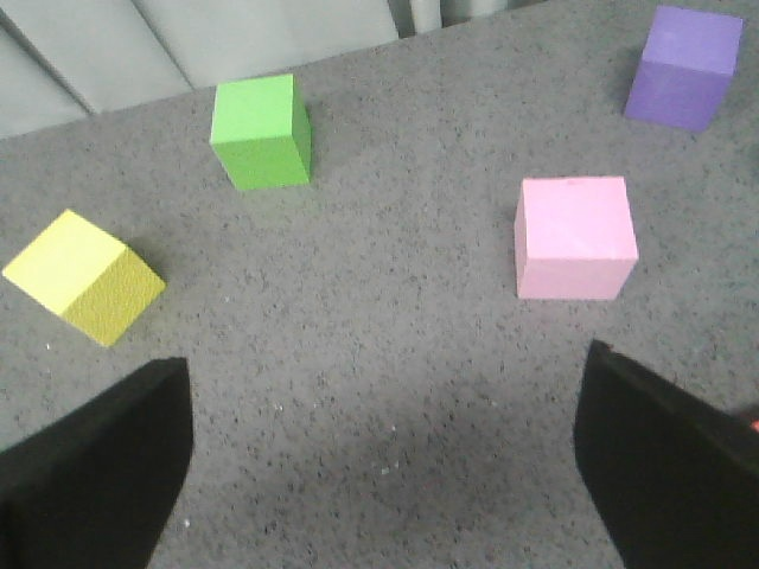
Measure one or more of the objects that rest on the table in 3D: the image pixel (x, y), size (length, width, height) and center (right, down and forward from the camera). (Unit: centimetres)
1. pink cube: [575, 237]; [6.5, 5.8, 6.0]; [12.1, -2.6, 37.7] cm
2. green cube: [261, 129]; [6.4, 5.9, 6.0]; [-8.7, -11.5, 45.0] cm

